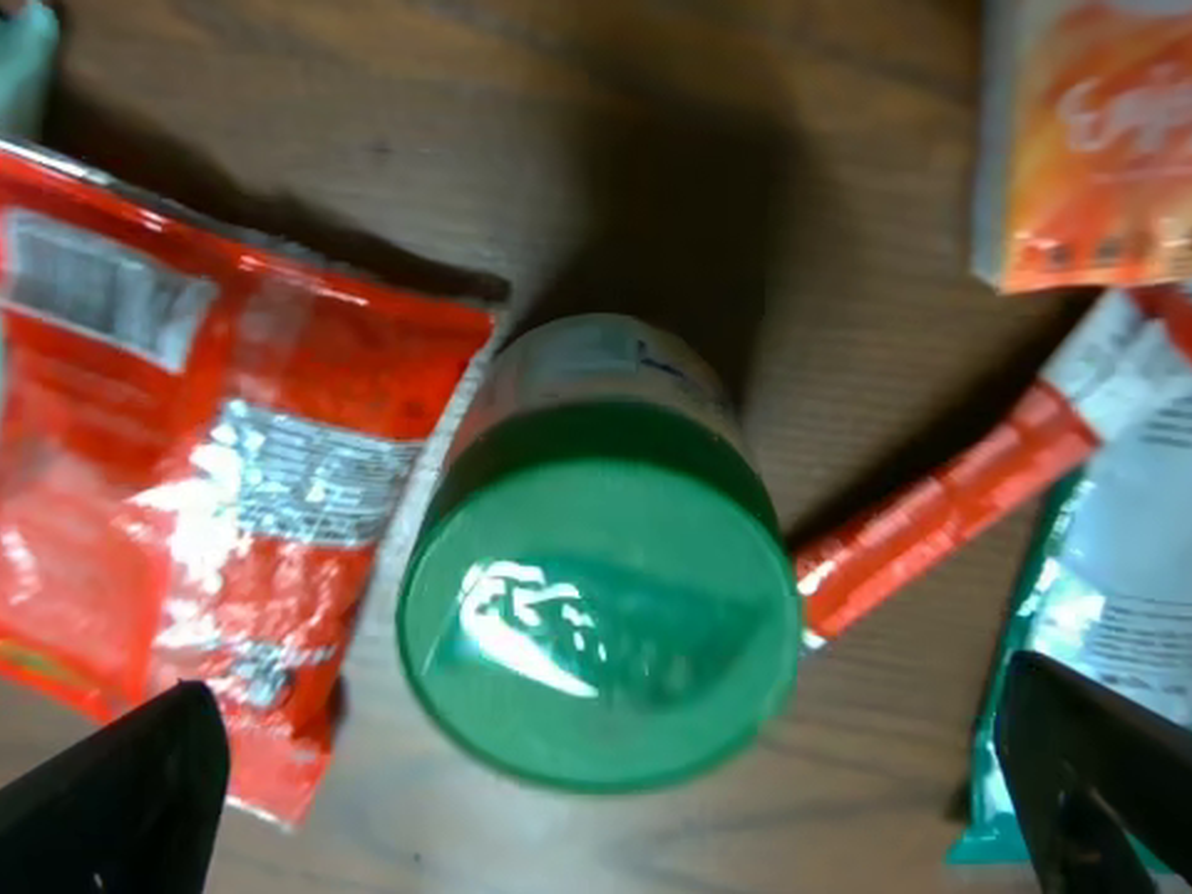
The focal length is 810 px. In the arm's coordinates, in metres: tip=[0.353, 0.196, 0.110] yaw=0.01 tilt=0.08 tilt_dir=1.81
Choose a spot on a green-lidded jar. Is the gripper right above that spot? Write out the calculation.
Green-lidded jar: pixel (602, 609)
Spot straight below the gripper: (593, 623)
Offset right in the image ≈ 0.001 m
Offset up in the image ≈ 0.002 m
Image right, in the arm's axes = (cos(yaw), sin(yaw)) = (cos(0.01), sin(0.01)) = (1.000, 0.010)
Image up, in the arm's axes = (-sin(yaw), cos(yaw)) = (-0.010, 1.000)
Move = offset right * image right + offset up * image up = 0.001 * (1.000, 0.010) + 0.002 * (-0.010, 1.000) = (0.001, 0.002) m
New position = tip + move = (0.353, 0.196) + (0.001, 0.002) = (0.354, 0.198) m
Length of the move = sqrt(0.001^2 + 0.002^2) = 0.002 m
Lined up (within 0.02 m)? 0.002 < 0.02, so yes
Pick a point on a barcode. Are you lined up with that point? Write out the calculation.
Barcode: pixel (88, 284)
Spot straight below the gripper: (593, 623)
Offset right in the image ≈ -0.106 m
Offset up in the image ≈ 0.039 m
Image right, in the arm's axes = (cos(yaw), sin(yaw)) = (cos(0.01), sin(0.01)) = (1.000, 0.010)
Image up, in the arm's axes = (-sin(yaw), cos(yaw)) = (-0.010, 1.000)
Move = offset right * image right + offset up * image up = -0.106 * (1.000, 0.010) + 0.039 * (-0.010, 1.000) = (-0.106, 0.038) m
New position = tip + move = (0.353, 0.196) + (-0.106, 0.038) = (0.247, 0.234) m
Length of the move = sqrt((-0.106)^2 + 0.038^2) = 0.113 m
Lined up (within 0.02 m)? 0.113 >= 0.02, so no
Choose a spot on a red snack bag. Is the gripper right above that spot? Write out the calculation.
Red snack bag: pixel (232, 381)
Spot straight below the gripper: (593, 623)
Offset right in the image ≈ -0.077 m
Offset up in the image ≈ 0.020 m
Image right, in the arm's axes = (cos(yaw), sin(yaw)) = (cos(0.01), sin(0.01)) = (1.000, 0.010)
Image up, in the arm's axes = (-sin(yaw), cos(yaw)) = (-0.010, 1.000)
Move = offset right * image right + offset up * image up = -0.077 * (1.000, 0.010) + 0.020 * (-0.010, 1.000) = (-0.077, 0.019) m
New position = tip + move = (0.353, 0.196) + (-0.077, 0.019) = (0.276, 0.215) m
Length of the move = sqrt((-0.077)^2 + 0.019^2) = 0.079 m
Lined up (within 0.02 m)? 0.079 >= 0.02, so no
